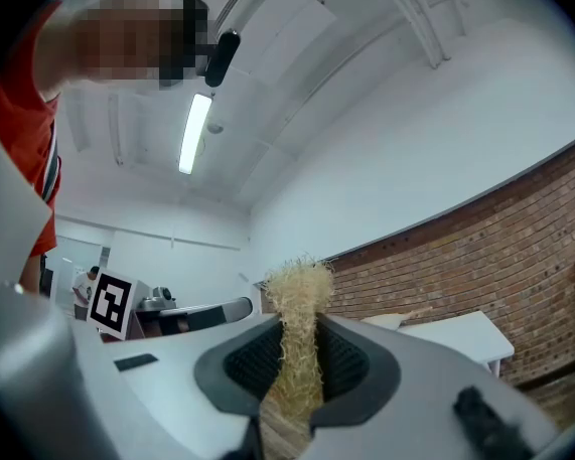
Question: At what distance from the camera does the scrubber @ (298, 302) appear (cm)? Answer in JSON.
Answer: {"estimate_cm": 9.0}

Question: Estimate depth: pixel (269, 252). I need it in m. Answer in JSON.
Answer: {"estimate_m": 2.396}

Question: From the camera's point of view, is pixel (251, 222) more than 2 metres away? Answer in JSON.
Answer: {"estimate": true}

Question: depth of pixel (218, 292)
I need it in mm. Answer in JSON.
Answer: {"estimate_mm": 2365}

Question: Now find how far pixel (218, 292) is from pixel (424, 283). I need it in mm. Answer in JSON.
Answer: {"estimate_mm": 2765}

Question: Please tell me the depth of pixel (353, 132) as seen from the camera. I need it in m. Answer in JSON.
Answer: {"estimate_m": 1.491}

